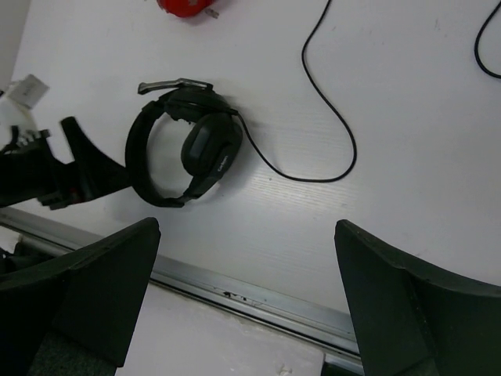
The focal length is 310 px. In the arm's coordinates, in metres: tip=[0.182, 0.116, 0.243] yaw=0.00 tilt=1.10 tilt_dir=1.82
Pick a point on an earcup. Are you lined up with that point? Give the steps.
Earcup: at (213, 135)
Spot straight below the gripper: (341, 233)
Gap right in the image ≈ -0.133 m
Gap up in the image ≈ 0.117 m
Image right, in the arm's axes = (cos(yaw), sin(yaw)) = (cos(0.00), sin(0.00)) = (1.000, 0.000)
Image up, in the arm's axes = (-sin(yaw), cos(yaw)) = (0.000, 1.000)
Move = gap right * image right + gap up * image up = -0.133 * (1.000, 0.000) + 0.117 * (0.000, 1.000) = (-0.133, 0.117) m
New position = tip + move = (0.182, 0.116) + (-0.133, 0.117) = (0.049, 0.233) m
Distance to move = sqrt((-0.133)^2 + 0.117^2) = 0.177 m
Lined up (within 0.02 m)? 0.177 >= 0.02, so no
